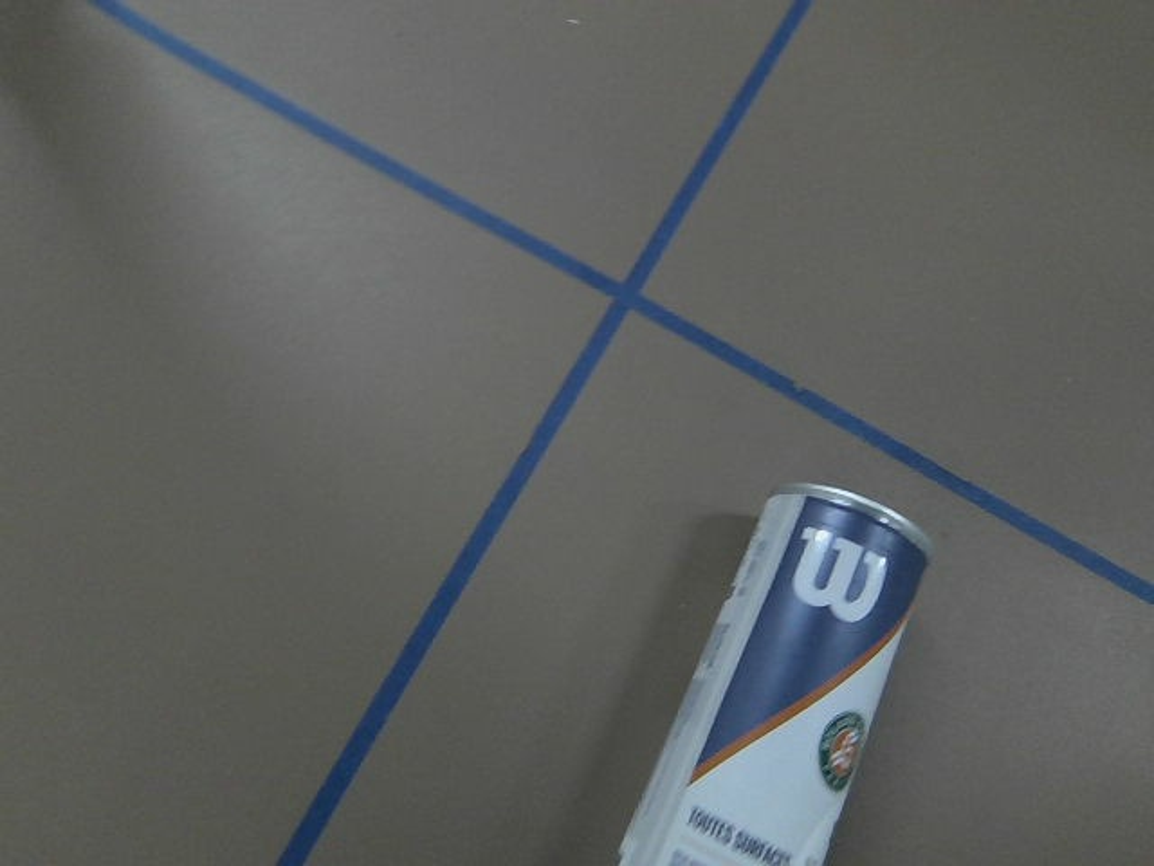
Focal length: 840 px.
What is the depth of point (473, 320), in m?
0.44
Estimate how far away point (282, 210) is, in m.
0.44
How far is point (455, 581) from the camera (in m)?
0.40
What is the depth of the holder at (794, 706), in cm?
32.9
